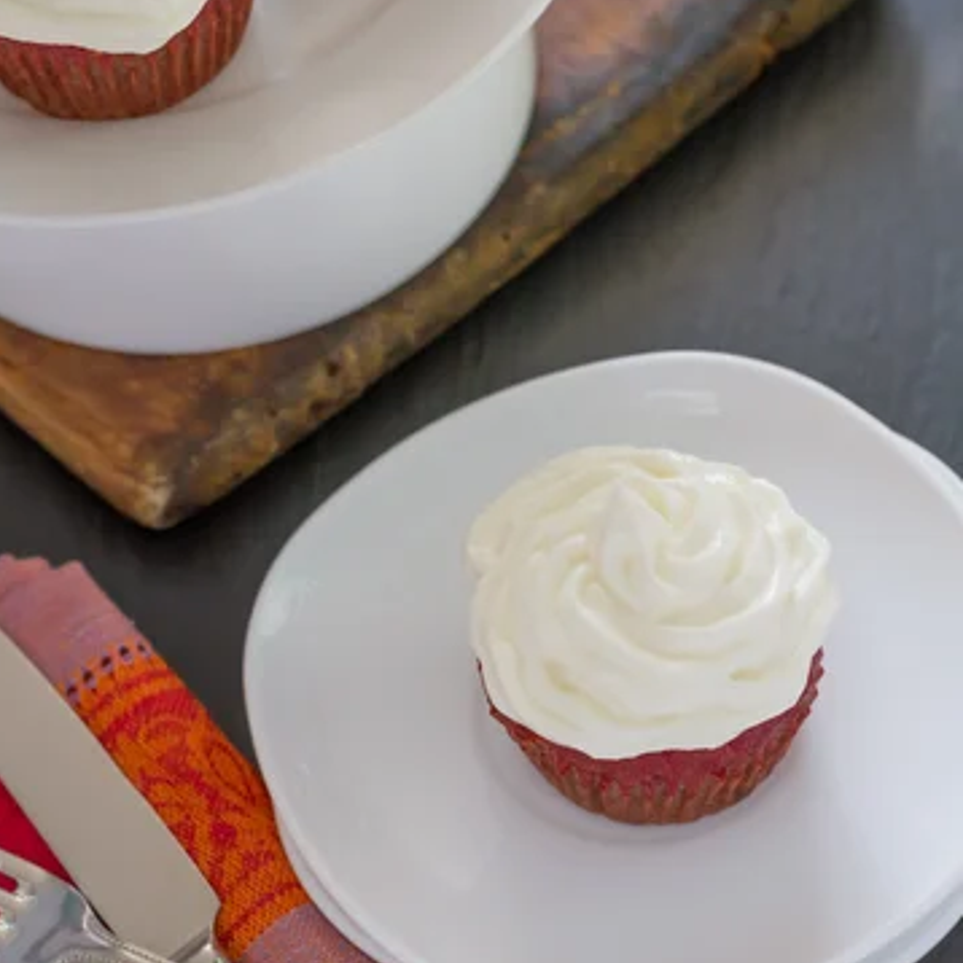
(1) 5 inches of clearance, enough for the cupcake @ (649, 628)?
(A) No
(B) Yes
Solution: (B)
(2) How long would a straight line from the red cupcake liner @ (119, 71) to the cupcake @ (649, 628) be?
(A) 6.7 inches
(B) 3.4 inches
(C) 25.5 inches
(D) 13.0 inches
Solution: (A)
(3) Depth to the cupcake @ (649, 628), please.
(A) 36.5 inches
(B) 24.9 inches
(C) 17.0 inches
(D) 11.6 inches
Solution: (B)
